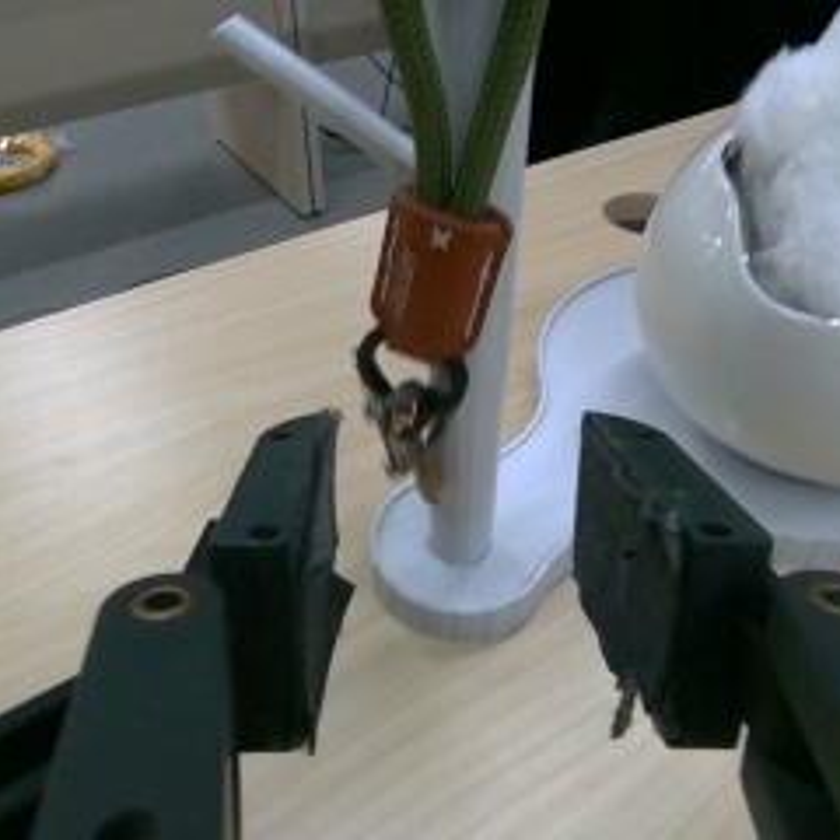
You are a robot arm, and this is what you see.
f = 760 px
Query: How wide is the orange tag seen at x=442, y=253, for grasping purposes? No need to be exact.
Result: 0.02 meters.
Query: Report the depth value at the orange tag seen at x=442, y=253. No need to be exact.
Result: 0.14 meters.
